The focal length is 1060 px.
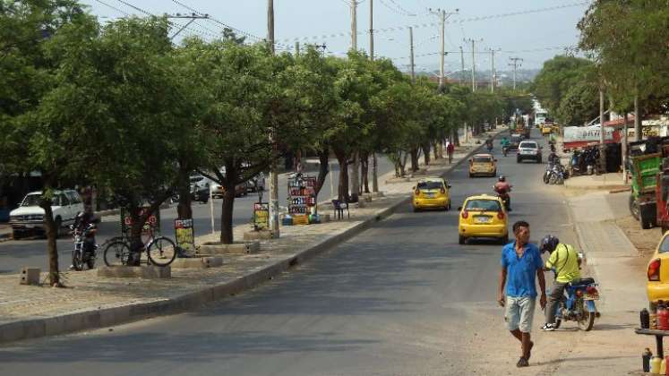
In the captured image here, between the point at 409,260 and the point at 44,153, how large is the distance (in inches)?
471

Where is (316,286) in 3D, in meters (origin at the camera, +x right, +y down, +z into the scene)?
(-0.38, 2.08, 22.56)

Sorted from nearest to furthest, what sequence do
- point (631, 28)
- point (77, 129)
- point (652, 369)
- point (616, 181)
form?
1. point (652, 369)
2. point (77, 129)
3. point (631, 28)
4. point (616, 181)

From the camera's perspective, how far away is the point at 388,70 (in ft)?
176

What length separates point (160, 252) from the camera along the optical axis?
23.4m

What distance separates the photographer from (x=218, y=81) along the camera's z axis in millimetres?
26766

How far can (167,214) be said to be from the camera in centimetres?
5106

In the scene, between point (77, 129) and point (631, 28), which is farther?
point (631, 28)

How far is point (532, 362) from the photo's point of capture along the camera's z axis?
1302 cm

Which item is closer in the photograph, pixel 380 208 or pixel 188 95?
pixel 188 95

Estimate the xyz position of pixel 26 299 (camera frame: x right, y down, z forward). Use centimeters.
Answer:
(-528, 191, 1822)

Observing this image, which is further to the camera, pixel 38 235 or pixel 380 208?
pixel 380 208

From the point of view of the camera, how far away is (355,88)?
4312 centimetres

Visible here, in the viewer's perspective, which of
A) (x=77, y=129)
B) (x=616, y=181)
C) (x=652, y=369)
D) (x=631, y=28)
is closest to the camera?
(x=652, y=369)

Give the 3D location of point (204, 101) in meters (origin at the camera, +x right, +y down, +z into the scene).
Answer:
(-2.72, -1.81, 22.30)

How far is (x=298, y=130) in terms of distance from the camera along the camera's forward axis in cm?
2967

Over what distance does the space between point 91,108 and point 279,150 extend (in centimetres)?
1264

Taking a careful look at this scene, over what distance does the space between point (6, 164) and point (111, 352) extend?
6704 mm

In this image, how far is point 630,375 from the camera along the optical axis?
37.7 feet

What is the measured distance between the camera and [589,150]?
2667 inches

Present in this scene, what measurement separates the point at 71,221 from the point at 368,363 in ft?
97.4

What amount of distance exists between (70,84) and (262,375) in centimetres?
793

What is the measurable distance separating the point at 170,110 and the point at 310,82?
9.94m
